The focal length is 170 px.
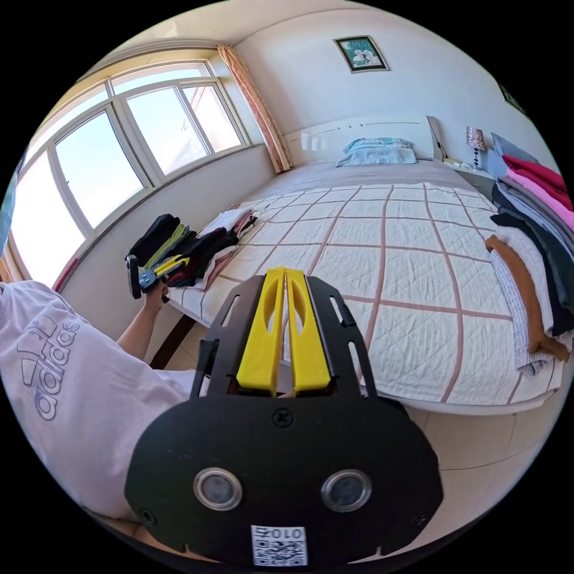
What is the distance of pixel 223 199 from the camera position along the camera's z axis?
1520mm

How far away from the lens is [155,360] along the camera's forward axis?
1271 millimetres

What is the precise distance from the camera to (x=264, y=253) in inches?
25.81

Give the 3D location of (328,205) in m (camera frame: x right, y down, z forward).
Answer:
(0.210, -0.450, 0.783)

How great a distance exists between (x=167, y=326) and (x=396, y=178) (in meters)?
2.26

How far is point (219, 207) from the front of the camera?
4.923ft

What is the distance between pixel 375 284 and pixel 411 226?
12.86 inches

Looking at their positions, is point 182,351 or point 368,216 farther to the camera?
point 182,351

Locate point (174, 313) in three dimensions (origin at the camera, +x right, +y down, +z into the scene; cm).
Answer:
(-110.1, 20.1, 140.6)

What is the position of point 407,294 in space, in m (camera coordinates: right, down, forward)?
(0.275, 0.004, 0.328)

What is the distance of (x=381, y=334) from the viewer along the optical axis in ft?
1.00

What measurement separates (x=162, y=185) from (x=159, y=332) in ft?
4.39

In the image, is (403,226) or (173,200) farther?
(173,200)

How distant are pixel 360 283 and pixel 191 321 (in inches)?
65.92

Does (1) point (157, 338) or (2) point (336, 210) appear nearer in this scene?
(2) point (336, 210)

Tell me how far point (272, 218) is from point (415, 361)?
0.92m

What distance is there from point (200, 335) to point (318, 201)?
1.48 metres

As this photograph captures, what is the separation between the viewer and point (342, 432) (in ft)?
0.13

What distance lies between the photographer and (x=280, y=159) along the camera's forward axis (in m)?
1.85

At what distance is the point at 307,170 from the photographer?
165.4 centimetres

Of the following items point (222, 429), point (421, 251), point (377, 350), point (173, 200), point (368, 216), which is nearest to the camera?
point (222, 429)

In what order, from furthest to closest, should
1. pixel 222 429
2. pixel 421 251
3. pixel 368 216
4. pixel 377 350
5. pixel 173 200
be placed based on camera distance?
1. pixel 173 200
2. pixel 368 216
3. pixel 421 251
4. pixel 377 350
5. pixel 222 429

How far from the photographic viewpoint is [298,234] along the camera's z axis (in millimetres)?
675
